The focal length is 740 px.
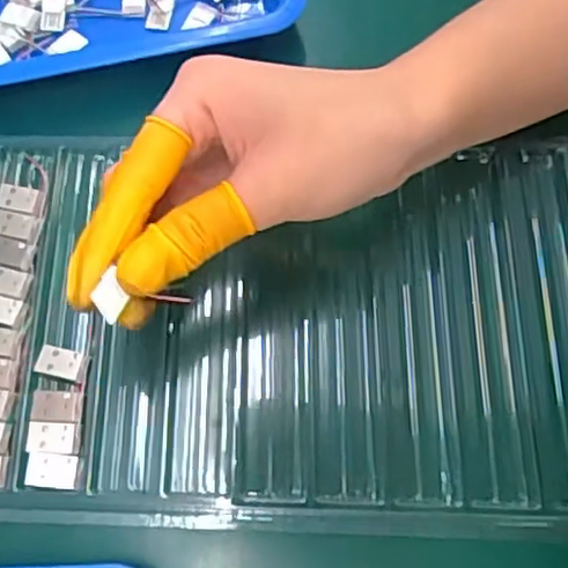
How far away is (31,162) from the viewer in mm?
325

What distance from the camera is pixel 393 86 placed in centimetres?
24.7

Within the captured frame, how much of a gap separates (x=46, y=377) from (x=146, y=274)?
0.317ft

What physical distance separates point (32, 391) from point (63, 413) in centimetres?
1.6

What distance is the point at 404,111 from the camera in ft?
0.79

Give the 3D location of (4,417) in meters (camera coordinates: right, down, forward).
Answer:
(-0.111, 0.052, 0.291)

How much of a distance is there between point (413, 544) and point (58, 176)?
211 mm

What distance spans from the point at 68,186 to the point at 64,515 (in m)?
0.14

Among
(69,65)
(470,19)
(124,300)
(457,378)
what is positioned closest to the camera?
(124,300)

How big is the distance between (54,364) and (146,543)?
7.7cm

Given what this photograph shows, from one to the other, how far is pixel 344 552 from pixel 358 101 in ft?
0.55

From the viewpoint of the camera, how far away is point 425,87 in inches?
9.74

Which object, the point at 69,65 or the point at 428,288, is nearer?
the point at 69,65

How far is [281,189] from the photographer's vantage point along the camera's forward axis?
0.24 meters

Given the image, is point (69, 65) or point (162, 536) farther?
point (69, 65)

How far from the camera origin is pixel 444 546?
0.29 meters

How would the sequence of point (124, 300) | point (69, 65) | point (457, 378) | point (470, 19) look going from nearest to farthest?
point (124, 300) < point (470, 19) < point (69, 65) < point (457, 378)

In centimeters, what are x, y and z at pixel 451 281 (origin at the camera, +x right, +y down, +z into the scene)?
(8.5, -0.2, 38.5)

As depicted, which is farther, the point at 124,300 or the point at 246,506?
the point at 246,506

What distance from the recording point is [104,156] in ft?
1.08

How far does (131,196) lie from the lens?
23.2cm

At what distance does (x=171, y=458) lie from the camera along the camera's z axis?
0.966 ft

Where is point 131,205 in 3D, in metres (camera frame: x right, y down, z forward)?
(-0.049, -0.025, 0.232)
